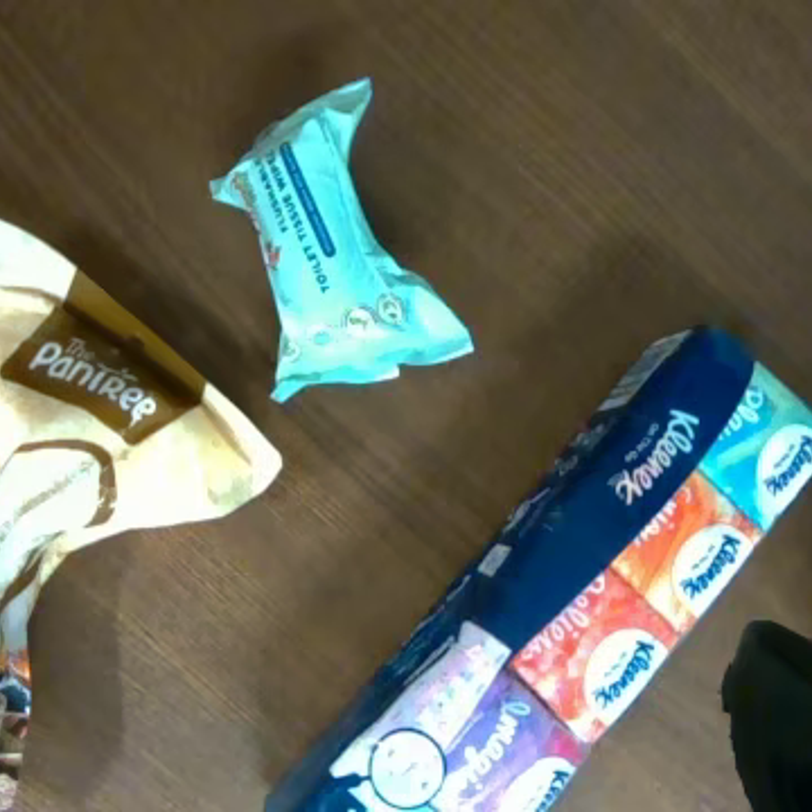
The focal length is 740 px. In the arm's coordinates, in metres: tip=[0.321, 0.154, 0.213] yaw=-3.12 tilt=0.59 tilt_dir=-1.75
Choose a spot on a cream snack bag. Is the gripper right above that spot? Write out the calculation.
Cream snack bag: pixel (111, 449)
Spot straight below the gripper: (302, 546)
Offset right in the picture: about -0.073 m
Offset up in the picture: about 0.039 m
Picture right, in the arm's axes = (cos(yaw), sin(yaw)) = (cos(-3.12), sin(-3.12)) = (-1.000, -0.022)
Picture up, in the arm's axes = (-sin(yaw), cos(yaw)) = (0.022, -1.000)
Move = offset right * picture right + offset up * picture up = -0.073 * (-1.000, -0.022) + 0.039 * (0.022, -1.000) = (0.074, -0.037) m
Goal = tip + move = (0.321, 0.154) + (0.074, -0.037) = (0.395, 0.117) m
Distance to move = sqrt(0.074^2 + (-0.037)^2) = 0.083 m
Lined up (within 0.02 m)? 0.083 >= 0.02, so no
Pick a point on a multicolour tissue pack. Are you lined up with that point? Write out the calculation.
Multicolour tissue pack: pixel (533, 655)
Spot straight below the gripper: (302, 546)
Offset right in the picture: about 0.082 m
Offset up in the picture: about -0.035 m
Picture right, in the arm's axes = (cos(yaw), sin(yaw)) = (cos(-3.12), sin(-3.12)) = (-1.000, -0.022)
Picture up, in the arm's axes = (-sin(yaw), cos(yaw)) = (0.022, -1.000)
Move = offset right * picture right + offset up * picture up = 0.082 * (-1.000, -0.022) + (-0.035) * (0.022, -1.000) = (-0.083, 0.033) m
Goal = tip + move = (0.321, 0.154) + (-0.083, 0.033) = (0.238, 0.187) m
Distance to move = sqrt((-0.083)^2 + 0.033^2) = 0.089 m
Lined up (within 0.02 m)? 0.089 >= 0.02, so no
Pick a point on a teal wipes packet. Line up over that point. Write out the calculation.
Teal wipes packet: pixel (366, 323)
Spot straight below the gripper: (302, 546)
Offset right in the picture: about 0.021 m
Offset up in the picture: about 0.089 m
Picture right, in the arm's axes = (cos(yaw), sin(yaw)) = (cos(-3.12), sin(-3.12)) = (-1.000, -0.022)
Picture up, in the arm's axes = (-sin(yaw), cos(yaw)) = (0.022, -1.000)
Move = offset right * picture right + offset up * picture up = 0.021 * (-1.000, -0.022) + 0.089 * (0.022, -1.000) = (-0.019, -0.089) m
Goal = tip + move = (0.321, 0.154) + (-0.019, -0.089) = (0.302, 0.065) m
Distance to move = sqrt((-0.019)^2 + (-0.089)^2) = 0.091 m
Already lined up (within 0.02 m)? 0.091 >= 0.02, so no
